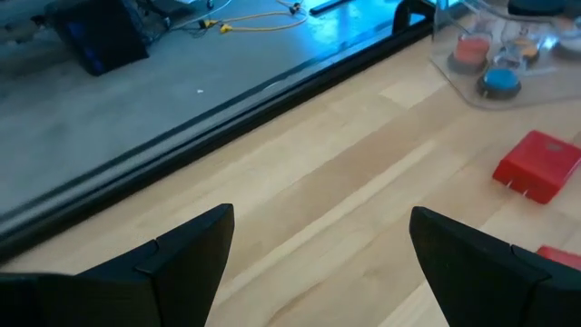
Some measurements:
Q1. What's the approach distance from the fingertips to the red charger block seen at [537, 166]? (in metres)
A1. 0.136 m

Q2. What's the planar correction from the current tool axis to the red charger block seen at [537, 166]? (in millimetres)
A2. right 196 mm, then down 29 mm

